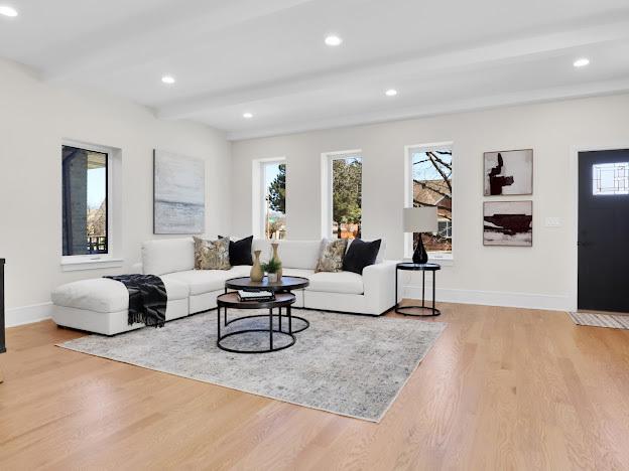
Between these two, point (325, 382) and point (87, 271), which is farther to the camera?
point (87, 271)

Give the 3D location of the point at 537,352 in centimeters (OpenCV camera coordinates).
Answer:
(175, 92, 329)

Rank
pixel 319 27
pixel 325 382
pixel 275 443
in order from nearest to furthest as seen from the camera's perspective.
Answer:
pixel 275 443 < pixel 325 382 < pixel 319 27

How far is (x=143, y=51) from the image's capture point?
11.9ft

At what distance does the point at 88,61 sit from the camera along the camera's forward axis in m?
3.89

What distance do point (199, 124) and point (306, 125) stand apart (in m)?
1.68

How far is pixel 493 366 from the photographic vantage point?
2959 millimetres

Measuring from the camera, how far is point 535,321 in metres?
4.40

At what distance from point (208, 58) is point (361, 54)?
1.49 m

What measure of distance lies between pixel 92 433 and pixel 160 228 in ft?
13.4

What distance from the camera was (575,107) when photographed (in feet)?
16.1

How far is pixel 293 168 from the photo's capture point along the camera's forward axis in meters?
6.65

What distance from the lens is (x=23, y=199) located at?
168 inches

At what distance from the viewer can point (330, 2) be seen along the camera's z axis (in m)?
3.08

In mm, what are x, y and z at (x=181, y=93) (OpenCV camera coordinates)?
(-1628, -1752, 5148)

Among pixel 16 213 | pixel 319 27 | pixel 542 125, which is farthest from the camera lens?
pixel 542 125

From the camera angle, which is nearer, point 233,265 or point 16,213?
point 16,213

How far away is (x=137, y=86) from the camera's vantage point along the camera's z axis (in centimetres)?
487

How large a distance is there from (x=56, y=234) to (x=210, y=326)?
6.80 feet

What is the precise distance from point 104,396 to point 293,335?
5.31ft

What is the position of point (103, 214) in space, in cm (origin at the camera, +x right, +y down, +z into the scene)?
(-269, -26, 534)

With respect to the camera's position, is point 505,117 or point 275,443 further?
point 505,117

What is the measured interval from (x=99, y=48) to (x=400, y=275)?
14.2 ft
